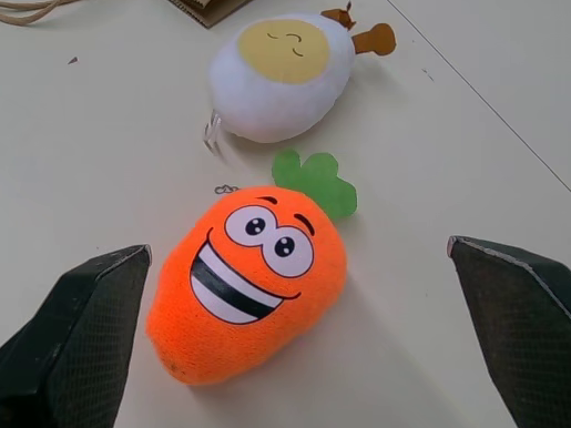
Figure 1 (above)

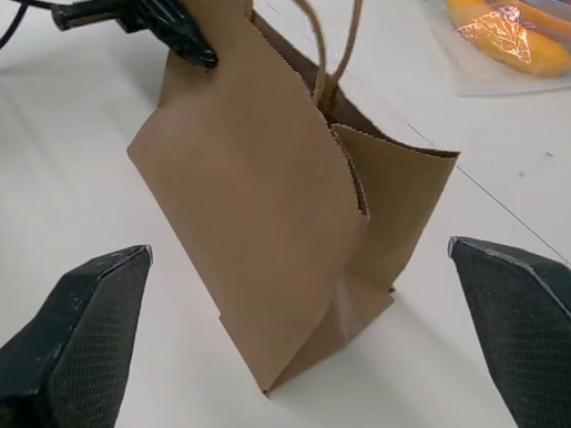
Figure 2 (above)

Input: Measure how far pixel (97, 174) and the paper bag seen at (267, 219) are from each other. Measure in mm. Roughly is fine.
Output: 167
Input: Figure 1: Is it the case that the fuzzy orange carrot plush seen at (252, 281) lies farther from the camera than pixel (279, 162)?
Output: no
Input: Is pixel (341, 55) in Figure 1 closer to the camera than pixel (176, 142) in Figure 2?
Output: yes
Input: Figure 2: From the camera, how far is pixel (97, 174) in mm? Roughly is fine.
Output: 321
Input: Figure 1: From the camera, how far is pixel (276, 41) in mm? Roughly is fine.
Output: 215
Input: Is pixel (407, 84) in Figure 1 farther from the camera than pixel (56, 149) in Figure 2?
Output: no
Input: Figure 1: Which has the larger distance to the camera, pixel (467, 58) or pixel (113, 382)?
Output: pixel (467, 58)
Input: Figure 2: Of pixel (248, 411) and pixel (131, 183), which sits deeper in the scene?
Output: pixel (131, 183)
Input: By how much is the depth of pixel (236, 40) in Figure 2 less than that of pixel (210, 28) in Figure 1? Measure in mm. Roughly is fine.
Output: 37
